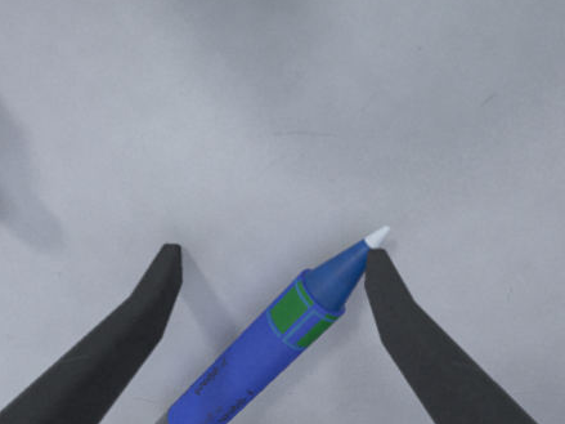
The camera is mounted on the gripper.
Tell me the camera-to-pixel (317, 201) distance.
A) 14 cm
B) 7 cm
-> A)
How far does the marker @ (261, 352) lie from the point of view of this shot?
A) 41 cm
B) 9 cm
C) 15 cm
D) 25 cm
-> C)
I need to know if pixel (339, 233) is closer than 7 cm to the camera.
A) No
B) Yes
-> A)
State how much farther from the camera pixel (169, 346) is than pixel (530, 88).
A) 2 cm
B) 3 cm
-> B)
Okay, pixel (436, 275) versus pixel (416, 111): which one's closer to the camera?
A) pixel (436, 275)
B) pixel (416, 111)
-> B)
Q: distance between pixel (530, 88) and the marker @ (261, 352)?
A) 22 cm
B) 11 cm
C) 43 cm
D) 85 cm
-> B)
